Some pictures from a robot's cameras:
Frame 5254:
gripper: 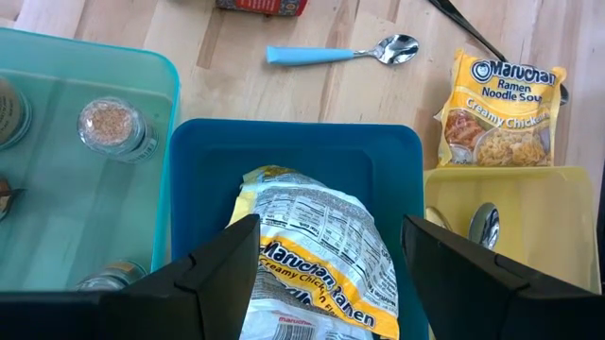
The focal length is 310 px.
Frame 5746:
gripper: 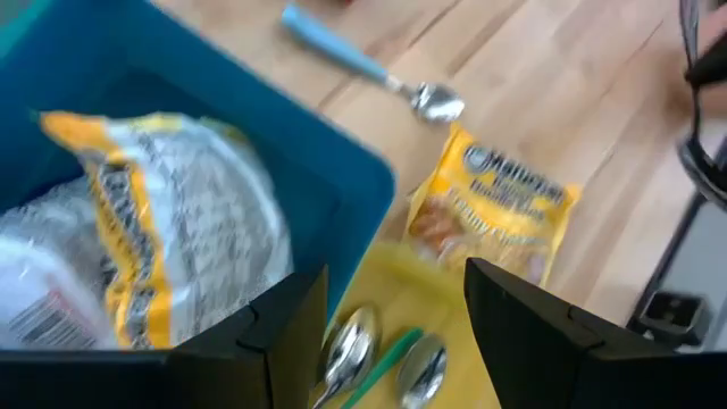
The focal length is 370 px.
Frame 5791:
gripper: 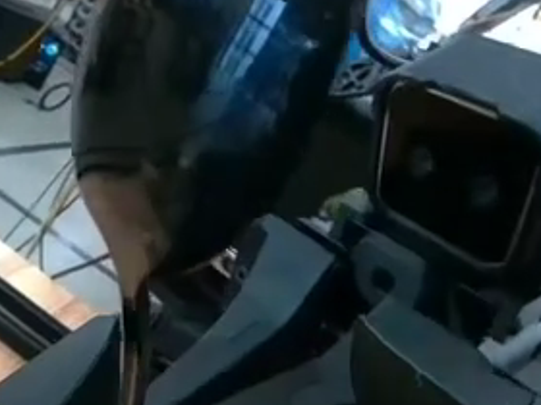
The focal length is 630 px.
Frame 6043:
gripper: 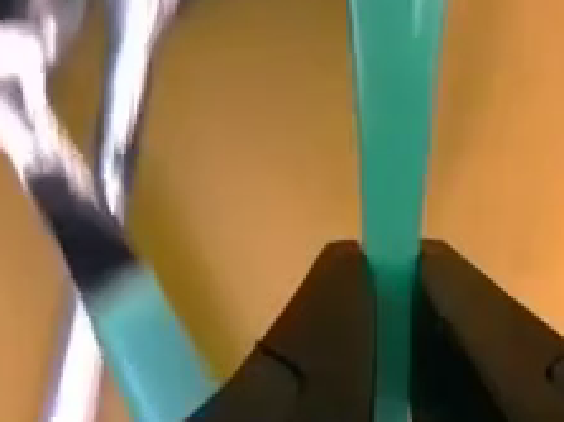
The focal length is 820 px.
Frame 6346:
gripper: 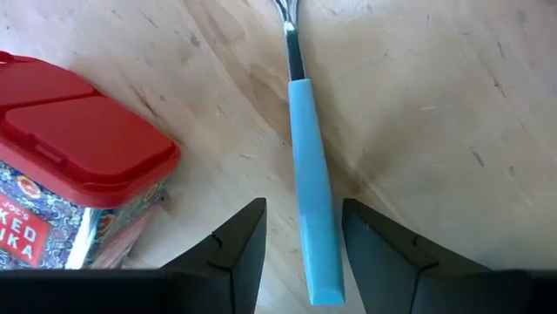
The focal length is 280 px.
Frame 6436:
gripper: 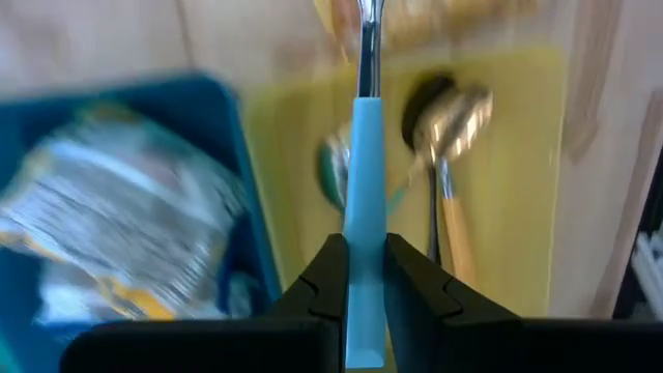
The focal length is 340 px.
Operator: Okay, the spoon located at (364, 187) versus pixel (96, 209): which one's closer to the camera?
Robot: The spoon located at (364, 187).
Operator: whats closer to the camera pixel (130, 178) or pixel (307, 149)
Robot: Pixel (130, 178).
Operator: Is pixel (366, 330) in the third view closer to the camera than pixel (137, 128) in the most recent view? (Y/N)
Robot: Y.
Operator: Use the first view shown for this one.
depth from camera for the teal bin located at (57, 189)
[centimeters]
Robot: 23.3 centimetres.
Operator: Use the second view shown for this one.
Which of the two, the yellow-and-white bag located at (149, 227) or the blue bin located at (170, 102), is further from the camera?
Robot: The blue bin.
